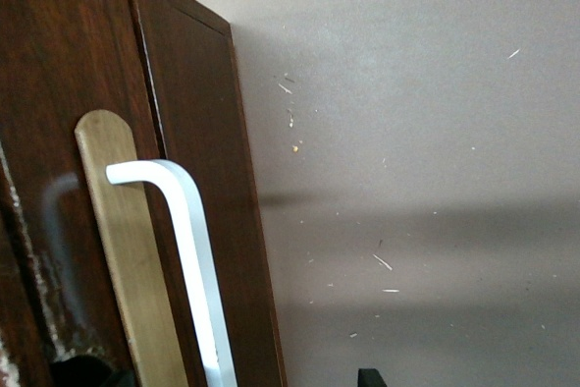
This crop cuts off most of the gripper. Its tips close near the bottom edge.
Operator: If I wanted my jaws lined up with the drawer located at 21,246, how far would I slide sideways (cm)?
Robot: 6.4 to the left
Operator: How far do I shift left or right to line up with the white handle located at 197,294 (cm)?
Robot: 1.7 to the left
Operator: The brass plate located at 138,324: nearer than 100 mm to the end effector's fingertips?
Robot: Yes
